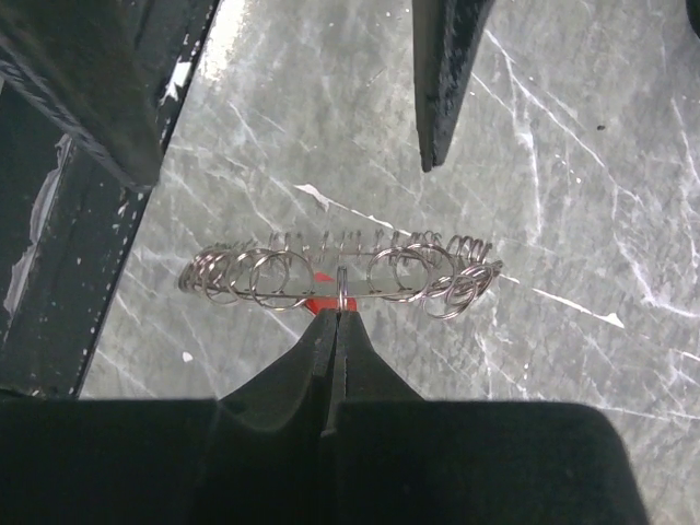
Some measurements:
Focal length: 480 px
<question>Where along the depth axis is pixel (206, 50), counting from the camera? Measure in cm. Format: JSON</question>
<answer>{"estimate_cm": 35.9}</answer>
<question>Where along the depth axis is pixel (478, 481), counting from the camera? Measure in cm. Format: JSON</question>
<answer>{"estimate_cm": 3.0}</answer>
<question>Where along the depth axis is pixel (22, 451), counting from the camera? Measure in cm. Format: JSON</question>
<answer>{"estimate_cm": 3.1}</answer>
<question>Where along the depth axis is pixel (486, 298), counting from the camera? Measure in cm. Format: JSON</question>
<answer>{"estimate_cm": 42.2}</answer>
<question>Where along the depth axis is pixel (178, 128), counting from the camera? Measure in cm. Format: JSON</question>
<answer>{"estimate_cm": 37.0}</answer>
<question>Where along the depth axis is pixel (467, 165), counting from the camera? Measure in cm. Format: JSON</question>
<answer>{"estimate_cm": 39.4}</answer>
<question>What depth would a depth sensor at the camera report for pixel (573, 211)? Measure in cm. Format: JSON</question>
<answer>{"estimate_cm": 41.0}</answer>
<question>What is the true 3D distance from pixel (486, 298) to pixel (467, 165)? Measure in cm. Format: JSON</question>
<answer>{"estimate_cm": 11.8}</answer>
